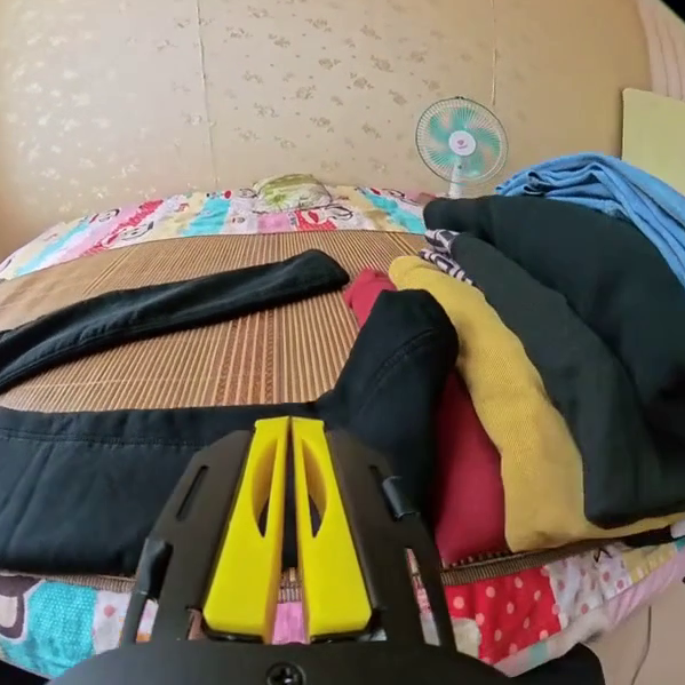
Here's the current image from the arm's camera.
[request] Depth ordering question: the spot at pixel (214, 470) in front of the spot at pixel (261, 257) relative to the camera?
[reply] yes
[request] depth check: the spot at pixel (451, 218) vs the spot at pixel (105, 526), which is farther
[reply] the spot at pixel (451, 218)
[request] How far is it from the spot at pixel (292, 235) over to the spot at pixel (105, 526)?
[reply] approximately 79.8 cm
